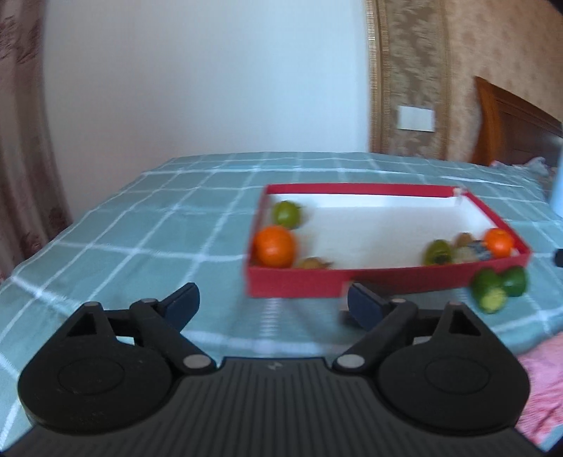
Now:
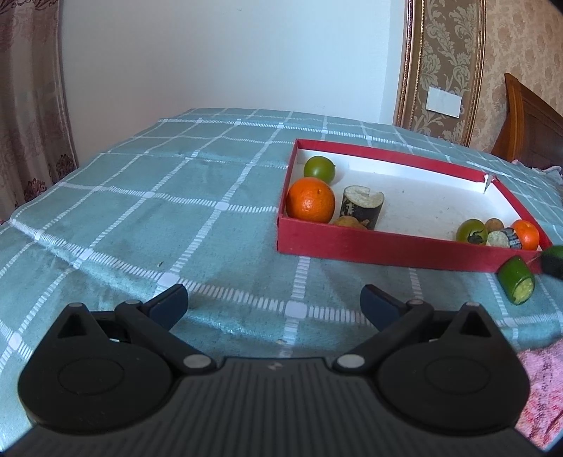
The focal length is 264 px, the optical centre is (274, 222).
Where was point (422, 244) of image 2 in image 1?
[380, 274]
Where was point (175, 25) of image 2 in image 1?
[150, 75]
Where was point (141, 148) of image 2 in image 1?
[126, 203]
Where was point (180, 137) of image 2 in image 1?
[162, 190]
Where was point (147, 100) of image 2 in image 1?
[130, 151]
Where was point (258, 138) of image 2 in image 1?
[235, 184]
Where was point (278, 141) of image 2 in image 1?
[253, 186]
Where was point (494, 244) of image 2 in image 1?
[461, 260]
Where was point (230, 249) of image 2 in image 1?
[208, 297]
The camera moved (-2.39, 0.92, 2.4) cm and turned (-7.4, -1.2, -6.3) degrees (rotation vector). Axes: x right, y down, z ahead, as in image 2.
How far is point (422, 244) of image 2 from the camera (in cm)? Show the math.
Match in image 1: (380, 274)
Lens distortion: too large to triangulate
Depth ≈ 17.0 cm
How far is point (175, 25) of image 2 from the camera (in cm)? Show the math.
Match in image 1: (150, 75)
Lens distortion: too large to triangulate
Depth ≈ 62.3 cm
